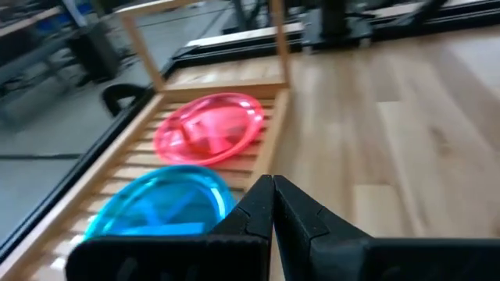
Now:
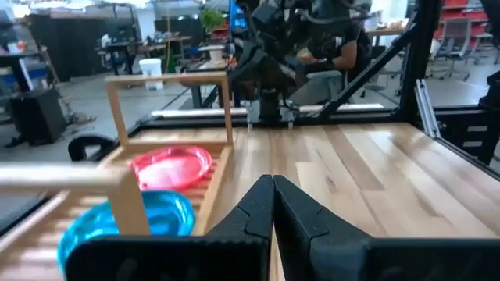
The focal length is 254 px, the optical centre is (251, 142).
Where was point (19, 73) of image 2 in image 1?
[66, 11]
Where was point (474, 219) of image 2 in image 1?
out of view
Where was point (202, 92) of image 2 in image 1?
[245, 3]
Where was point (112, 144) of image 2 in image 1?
[144, 91]
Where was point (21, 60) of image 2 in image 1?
out of view
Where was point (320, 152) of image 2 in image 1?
[415, 83]
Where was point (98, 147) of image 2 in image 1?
[132, 95]
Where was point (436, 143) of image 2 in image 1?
out of view
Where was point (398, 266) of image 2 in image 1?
on the gripper
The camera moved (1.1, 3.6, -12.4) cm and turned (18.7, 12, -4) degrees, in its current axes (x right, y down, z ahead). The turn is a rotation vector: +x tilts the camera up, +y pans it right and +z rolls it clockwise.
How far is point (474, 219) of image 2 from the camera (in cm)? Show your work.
In image 1: out of view, so can't triangulate
Depth: about 33.1 cm
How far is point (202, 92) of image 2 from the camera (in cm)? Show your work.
In image 1: (245, 3)
Lens distortion: small
Without the rotation = (245, 3) rotated by (-18.7, -12, 4) degrees = (200, 94)
Parallax in x = 200 - 202 = -2 px, too small to triangulate
Depth: about 188.5 cm
